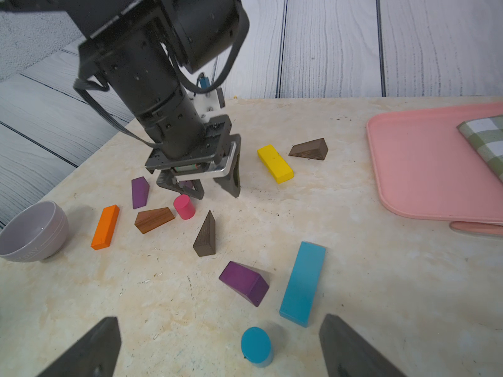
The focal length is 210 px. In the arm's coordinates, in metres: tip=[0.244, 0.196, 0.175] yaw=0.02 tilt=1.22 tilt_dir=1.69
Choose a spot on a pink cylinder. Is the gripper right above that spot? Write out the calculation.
Pink cylinder: at (183, 204)
Going straight down, the gripper lands at: (265, 367)
Offset right in the image ≈ -0.110 m
Offset up in the image ≈ 0.208 m
Image right, in the arm's axes = (cos(yaw), sin(yaw)) = (cos(0.02), sin(0.02)) = (1.000, 0.020)
Image up, in the arm's axes = (-sin(yaw), cos(yaw)) = (-0.020, 1.000)
Move = offset right × image right + offset up × image up = -0.110 × (1.000, 0.020) + 0.208 × (-0.020, 1.000) = (-0.114, 0.206) m
Target = tip + move = (0.244, 0.196) + (-0.114, 0.206) = (0.130, 0.402) m
Distance to move = √((-0.114)² + 0.206²) = 0.235 m
Lined up (within 0.02 m)? 0.235 ≥ 0.02, so no
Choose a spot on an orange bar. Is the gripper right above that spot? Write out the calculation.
Orange bar: at (103, 236)
Going straight down, the gripper lands at: (265, 367)
Offset right in the image ≈ -0.268 m
Offset up in the image ≈ 0.186 m
Image right, in the arm's axes = (cos(yaw), sin(yaw)) = (cos(0.02), sin(0.02)) = (1.000, 0.020)
Image up, in the arm's axes = (-sin(yaw), cos(yaw)) = (-0.020, 1.000)
Move = offset right × image right + offset up × image up = -0.268 × (1.000, 0.020) + 0.186 × (-0.020, 1.000) = (-0.272, 0.181) m
Target = tip + move = (0.244, 0.196) + (-0.272, 0.181) = (-0.028, 0.377) m
Distance to move = √((-0.272)² + 0.181²) = 0.327 m
Lined up (within 0.02 m)? 0.327 ≥ 0.02, so no
